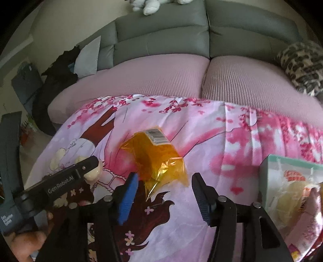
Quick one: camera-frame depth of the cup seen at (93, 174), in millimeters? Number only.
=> 161
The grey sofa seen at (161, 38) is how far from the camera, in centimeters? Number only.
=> 61.8
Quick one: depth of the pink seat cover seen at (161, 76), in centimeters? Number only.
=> 39.8
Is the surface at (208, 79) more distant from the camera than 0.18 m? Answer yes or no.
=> yes
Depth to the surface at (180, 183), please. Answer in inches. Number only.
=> 5.9
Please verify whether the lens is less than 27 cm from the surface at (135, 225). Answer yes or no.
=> yes
